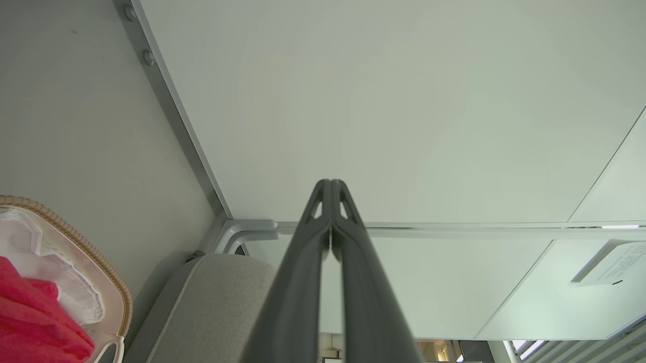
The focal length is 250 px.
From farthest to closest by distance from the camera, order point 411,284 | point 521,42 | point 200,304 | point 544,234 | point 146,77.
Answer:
point 411,284 > point 544,234 > point 146,77 > point 200,304 > point 521,42

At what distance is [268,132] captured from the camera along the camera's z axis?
0.651 metres

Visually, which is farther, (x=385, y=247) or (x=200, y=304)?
(x=385, y=247)

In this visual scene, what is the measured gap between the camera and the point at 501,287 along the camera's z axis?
99.7 cm

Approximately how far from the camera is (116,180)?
20.43 inches

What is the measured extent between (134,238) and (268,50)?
0.530 metres

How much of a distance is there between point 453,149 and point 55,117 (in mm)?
830

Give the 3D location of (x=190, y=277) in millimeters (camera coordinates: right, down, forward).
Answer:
(-325, 253, 588)

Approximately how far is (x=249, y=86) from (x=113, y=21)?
0.313 meters

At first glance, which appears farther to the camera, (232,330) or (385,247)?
(385,247)

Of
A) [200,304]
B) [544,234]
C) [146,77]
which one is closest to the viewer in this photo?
[200,304]

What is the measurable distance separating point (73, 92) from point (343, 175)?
0.614m

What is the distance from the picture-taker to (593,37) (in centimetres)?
43.9

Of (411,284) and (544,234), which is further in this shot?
(411,284)

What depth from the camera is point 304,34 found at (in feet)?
1.635

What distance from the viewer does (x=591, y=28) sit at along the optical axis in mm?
432

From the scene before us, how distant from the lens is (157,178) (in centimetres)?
63.4

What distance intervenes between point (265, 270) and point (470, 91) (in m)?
0.639

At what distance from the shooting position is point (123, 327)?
36.4 centimetres

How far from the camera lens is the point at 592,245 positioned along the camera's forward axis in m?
0.803

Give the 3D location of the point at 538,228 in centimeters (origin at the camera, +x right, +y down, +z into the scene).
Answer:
(69.7, 18.1, 77.9)

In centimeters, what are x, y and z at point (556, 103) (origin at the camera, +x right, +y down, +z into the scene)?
(51.4, -15.6, 52.7)

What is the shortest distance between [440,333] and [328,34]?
5.096ft
